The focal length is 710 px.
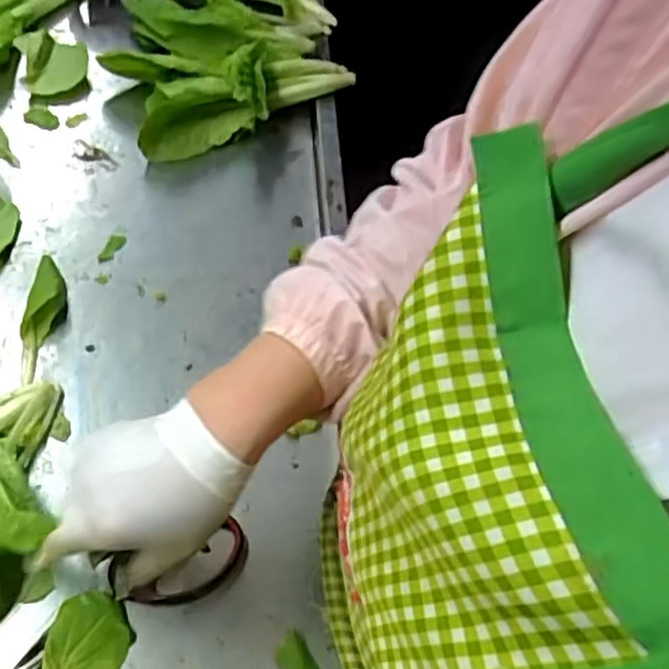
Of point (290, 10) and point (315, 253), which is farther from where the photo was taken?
point (290, 10)

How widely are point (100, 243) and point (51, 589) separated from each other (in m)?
0.314

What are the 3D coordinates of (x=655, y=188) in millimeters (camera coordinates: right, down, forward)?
(95, -42, 256)

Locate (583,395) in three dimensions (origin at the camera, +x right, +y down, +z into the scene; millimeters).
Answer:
(75, 22, 245)

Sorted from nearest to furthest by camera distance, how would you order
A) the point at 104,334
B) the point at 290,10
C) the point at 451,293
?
the point at 451,293 → the point at 104,334 → the point at 290,10

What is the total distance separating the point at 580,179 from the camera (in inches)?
10.92

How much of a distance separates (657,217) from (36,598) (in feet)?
1.387

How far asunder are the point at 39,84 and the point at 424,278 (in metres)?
0.591

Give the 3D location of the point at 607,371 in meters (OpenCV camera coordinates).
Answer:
(0.083, 0.015, 0.252)

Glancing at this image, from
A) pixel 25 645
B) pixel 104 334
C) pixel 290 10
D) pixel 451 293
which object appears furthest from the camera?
pixel 290 10

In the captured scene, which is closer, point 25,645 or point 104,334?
point 25,645

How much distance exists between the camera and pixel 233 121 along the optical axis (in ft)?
2.338

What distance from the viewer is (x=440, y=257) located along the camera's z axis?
279mm

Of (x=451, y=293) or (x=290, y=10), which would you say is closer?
(x=451, y=293)

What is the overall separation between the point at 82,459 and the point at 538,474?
26.7cm

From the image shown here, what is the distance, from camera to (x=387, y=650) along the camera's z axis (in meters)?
0.273

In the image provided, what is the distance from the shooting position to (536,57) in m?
0.313

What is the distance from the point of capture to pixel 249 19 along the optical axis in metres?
0.754

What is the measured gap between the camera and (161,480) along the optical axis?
359 mm

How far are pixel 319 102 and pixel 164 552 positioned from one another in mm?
514

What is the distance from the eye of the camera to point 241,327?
0.609m

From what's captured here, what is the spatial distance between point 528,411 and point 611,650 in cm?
7.6

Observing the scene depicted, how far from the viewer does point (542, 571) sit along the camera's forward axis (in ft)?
0.695
